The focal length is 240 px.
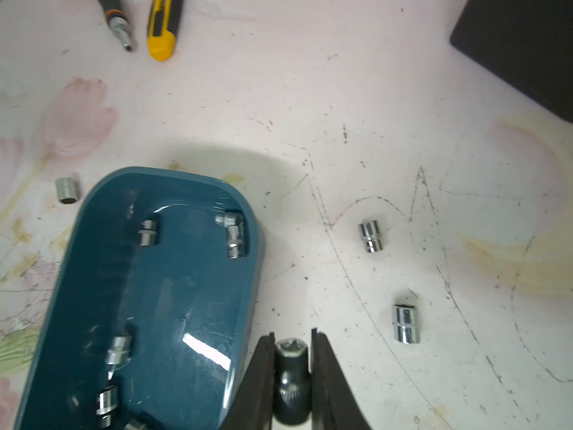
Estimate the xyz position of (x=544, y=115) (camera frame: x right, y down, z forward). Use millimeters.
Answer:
(235, -84, 215)

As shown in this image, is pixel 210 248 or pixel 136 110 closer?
pixel 210 248

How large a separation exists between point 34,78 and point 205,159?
302mm

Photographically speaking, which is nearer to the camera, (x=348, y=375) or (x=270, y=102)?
(x=348, y=375)

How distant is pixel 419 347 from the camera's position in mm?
207

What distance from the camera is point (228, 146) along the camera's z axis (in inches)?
10.62

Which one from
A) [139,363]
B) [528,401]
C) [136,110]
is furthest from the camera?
[136,110]

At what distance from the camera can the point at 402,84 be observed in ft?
0.80

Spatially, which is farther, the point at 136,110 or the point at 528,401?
the point at 136,110

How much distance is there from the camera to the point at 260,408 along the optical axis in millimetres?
65

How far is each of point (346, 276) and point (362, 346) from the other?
0.187 ft

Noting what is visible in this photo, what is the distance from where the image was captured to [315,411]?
77 mm

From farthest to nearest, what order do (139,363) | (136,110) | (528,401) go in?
(136,110), (139,363), (528,401)

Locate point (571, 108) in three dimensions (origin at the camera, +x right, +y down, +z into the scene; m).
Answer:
(0.240, -0.084, 0.199)

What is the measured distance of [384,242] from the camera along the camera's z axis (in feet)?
0.74

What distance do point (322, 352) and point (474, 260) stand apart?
19.9 centimetres

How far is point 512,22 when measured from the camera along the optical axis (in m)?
0.18

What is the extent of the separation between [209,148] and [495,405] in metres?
0.34

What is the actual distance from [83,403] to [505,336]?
378mm

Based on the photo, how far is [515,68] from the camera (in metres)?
0.21

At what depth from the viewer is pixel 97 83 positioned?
0.32m

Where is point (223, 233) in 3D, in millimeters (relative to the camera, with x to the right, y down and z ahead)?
(-65, 18, 251)

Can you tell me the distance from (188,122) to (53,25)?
28.6 centimetres
